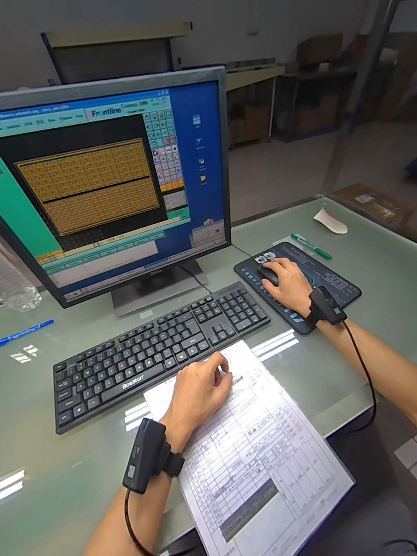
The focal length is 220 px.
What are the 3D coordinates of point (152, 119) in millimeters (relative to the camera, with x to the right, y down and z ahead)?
(-88, -247, 337)

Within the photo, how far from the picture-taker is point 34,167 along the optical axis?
0.308 meters

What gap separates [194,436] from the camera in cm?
35.1

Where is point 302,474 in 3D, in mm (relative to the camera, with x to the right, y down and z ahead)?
(136, 285, 314)

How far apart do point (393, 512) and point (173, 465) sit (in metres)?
0.497

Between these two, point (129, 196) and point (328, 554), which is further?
point (328, 554)

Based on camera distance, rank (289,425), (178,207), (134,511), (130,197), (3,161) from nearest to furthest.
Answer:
(134,511) → (3,161) → (289,425) → (130,197) → (178,207)

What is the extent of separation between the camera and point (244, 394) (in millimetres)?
388

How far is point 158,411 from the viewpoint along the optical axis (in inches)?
14.91

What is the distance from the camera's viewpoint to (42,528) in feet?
1.130

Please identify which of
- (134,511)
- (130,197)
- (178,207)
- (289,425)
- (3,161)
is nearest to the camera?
(134,511)

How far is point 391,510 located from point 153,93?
881mm

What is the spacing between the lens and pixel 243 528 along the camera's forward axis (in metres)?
0.283

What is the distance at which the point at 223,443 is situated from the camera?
0.340 m

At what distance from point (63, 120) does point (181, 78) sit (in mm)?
177

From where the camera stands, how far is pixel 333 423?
35.3 cm

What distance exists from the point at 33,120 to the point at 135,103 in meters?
0.135

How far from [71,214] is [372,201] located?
151.1 centimetres

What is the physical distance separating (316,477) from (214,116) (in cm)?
58.9

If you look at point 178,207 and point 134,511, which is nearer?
point 134,511

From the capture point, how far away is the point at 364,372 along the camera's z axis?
371 mm

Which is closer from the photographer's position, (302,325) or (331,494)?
(331,494)

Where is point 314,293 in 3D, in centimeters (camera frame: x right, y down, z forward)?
(20.6, 3.1, 42.3)
